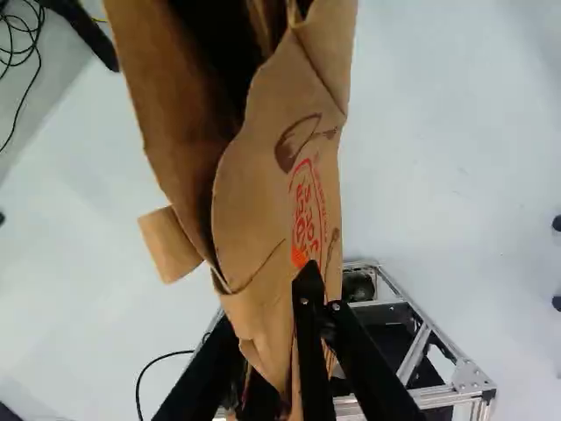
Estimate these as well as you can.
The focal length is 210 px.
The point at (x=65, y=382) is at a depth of 1057 millimetres.
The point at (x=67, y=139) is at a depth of 784 millimetres.
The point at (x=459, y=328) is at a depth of 935 millimetres.
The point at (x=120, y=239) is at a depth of 869 millimetres.
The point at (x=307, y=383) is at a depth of 86 millimetres.
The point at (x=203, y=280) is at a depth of 905 millimetres.
